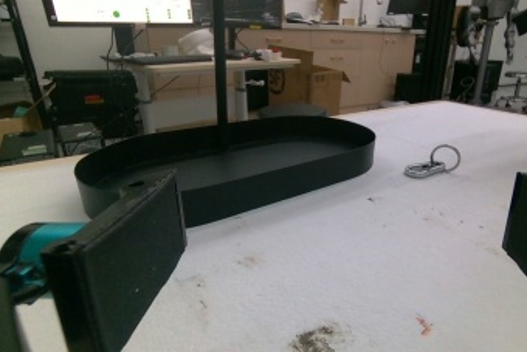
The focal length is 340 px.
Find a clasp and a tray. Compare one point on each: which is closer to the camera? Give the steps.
Clasp: at (433, 165), depth ~ 36.9 cm
Tray: at (237, 186), depth ~ 25.8 cm
Comparison: 25.8 < 36.9
Answer: tray
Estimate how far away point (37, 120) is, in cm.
219.9
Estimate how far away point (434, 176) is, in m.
0.351
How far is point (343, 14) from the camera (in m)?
3.222
